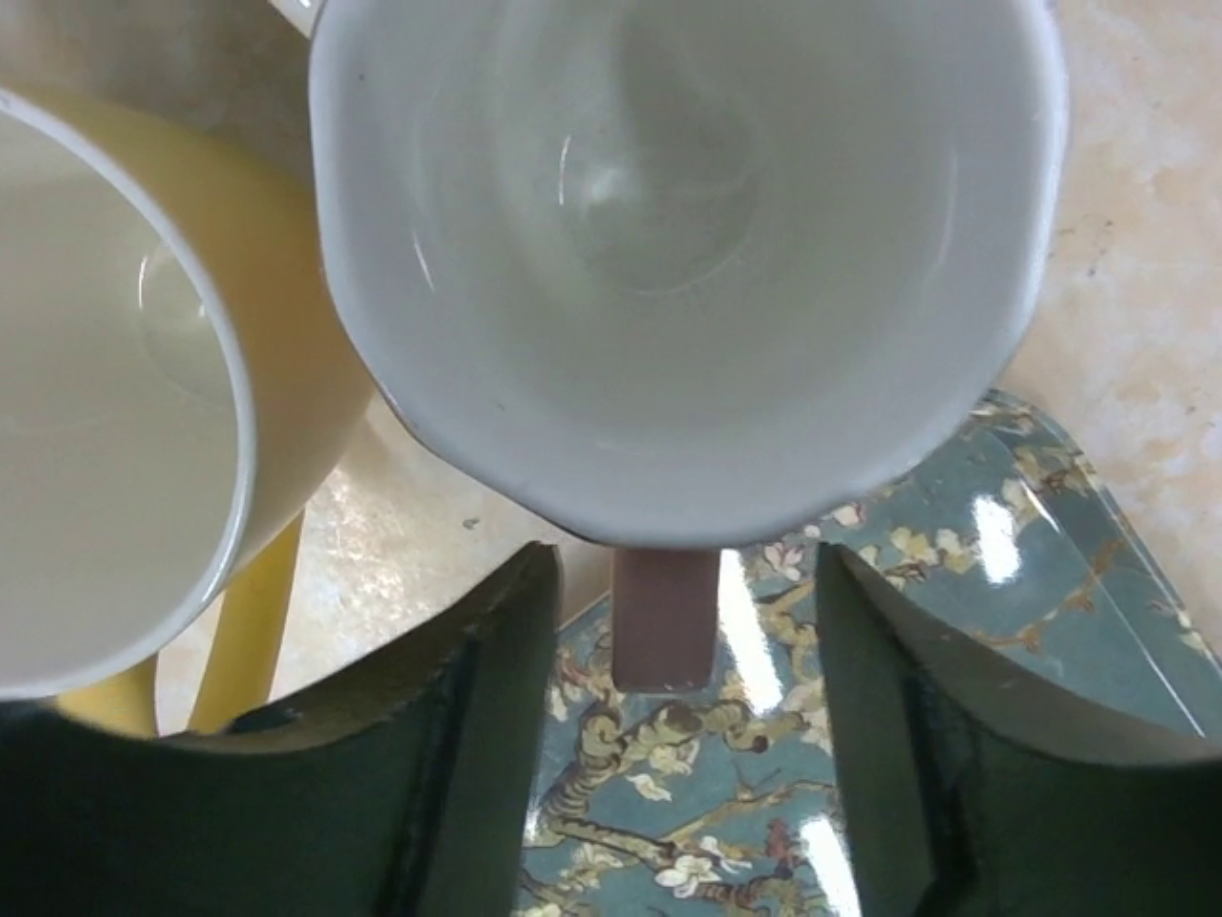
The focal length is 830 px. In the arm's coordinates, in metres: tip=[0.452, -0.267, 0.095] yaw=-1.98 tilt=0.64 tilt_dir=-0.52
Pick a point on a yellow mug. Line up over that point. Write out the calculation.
Yellow mug: pixel (107, 237)
Spot straight below the gripper: (685, 565)
Offset right in the image ≈ -0.127 m
Offset up in the image ≈ 0.058 m
Image right, in the arm's axes = (cos(yaw), sin(yaw)) = (cos(-1.98), sin(-1.98)) = (-0.398, -0.917)
Image up, in the arm's axes = (-sin(yaw), cos(yaw)) = (0.917, -0.398)
Move = offset right × image right + offset up × image up = -0.127 × (-0.398, -0.917) + 0.058 × (0.917, -0.398) = (0.104, 0.093) m
Goal = tip + move = (0.452, -0.267) + (0.104, 0.093) = (0.556, -0.174) m
Length of the move = √(0.104² + 0.093²) = 0.140 m
Already lined up (within 0.02 m)? 0.140 ≥ 0.02, so no
